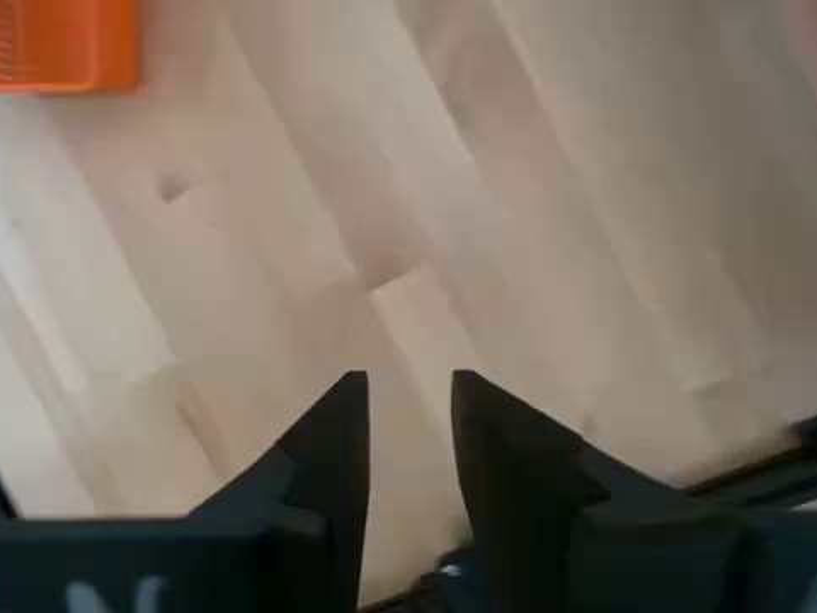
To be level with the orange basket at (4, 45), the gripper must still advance 30.9 cm.
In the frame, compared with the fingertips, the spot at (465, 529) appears lower.
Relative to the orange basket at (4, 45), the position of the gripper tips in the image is lower.
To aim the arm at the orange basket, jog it 25.4 cm left and 9.2 cm up.
